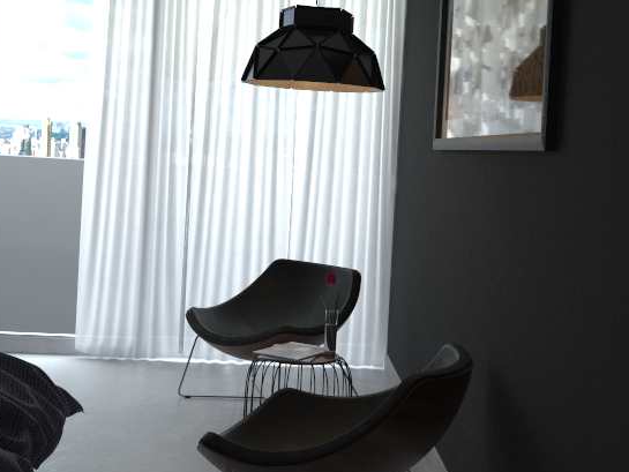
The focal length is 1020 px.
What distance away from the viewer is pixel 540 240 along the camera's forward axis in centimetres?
270

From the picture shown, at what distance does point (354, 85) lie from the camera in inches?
176

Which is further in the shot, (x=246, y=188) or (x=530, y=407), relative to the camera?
(x=246, y=188)

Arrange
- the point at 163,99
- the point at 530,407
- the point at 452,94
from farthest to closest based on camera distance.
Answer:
the point at 163,99 > the point at 452,94 > the point at 530,407

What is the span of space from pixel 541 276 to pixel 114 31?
401cm

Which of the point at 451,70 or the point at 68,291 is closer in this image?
the point at 451,70

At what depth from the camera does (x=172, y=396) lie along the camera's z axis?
534cm

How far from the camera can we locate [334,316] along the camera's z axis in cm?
428

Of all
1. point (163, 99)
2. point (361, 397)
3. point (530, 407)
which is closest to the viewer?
point (530, 407)

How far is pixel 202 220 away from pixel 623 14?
4.24m

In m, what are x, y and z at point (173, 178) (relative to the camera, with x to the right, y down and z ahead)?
(-0.83, -0.34, 6.08)

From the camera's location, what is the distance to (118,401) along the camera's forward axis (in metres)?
5.20

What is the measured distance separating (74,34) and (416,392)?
13.3 feet

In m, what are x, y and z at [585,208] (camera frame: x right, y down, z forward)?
(0.62, -0.06, 2.31)

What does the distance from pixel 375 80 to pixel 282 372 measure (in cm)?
243

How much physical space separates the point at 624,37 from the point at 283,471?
153 cm

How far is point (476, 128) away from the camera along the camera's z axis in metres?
3.66

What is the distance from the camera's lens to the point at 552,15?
255cm

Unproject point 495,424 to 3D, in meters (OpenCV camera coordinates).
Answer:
(0.56, 0.58, 3.15)

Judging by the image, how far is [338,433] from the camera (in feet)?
11.5

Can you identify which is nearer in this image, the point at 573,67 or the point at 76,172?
the point at 573,67

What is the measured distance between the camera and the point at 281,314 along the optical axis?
5.56 meters

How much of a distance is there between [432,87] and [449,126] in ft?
2.15
